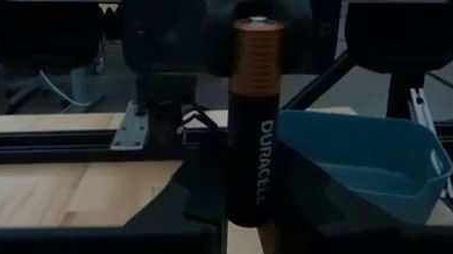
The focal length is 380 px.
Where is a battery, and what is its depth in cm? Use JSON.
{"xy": [259, 32], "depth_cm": 7.4}
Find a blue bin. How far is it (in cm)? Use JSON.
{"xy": [382, 155], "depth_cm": 50.4}
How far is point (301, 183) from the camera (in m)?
0.072
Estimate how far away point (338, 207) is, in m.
0.063
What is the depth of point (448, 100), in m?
2.838
